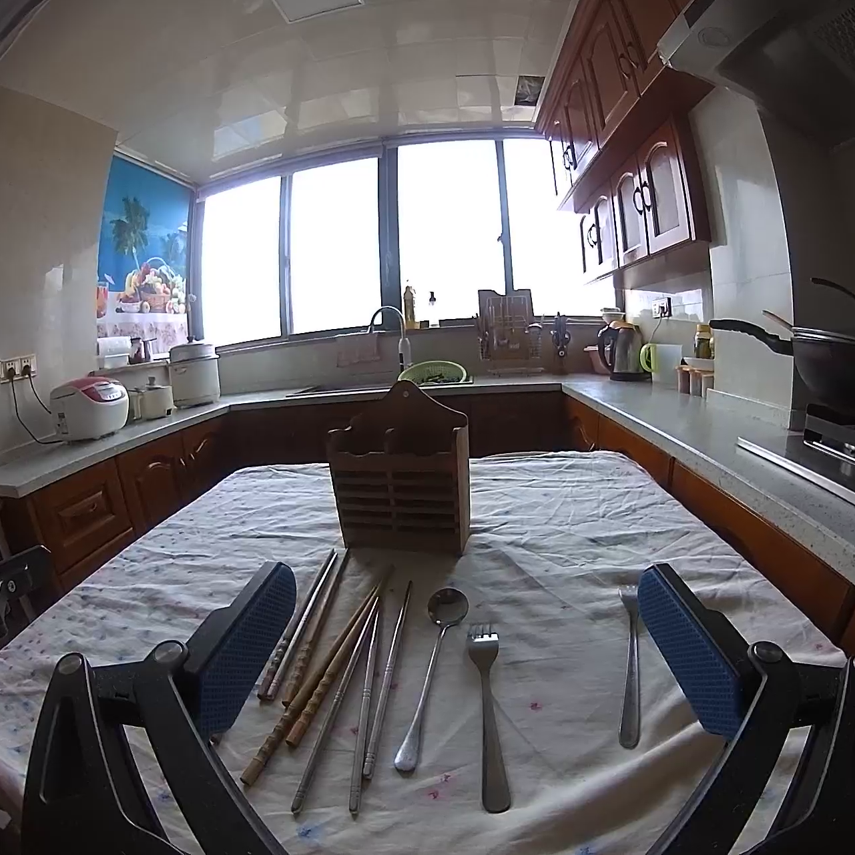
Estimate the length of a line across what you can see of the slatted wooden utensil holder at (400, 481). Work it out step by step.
Physical span ≈ 19.4 cm
Edge pixels: (397, 381), (399, 549)
Span in pixels = √((399 - 397)² + (549 - 381)²) = 168 px
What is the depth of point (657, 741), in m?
0.179
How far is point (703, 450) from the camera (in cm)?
57.7
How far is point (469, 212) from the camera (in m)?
2.100
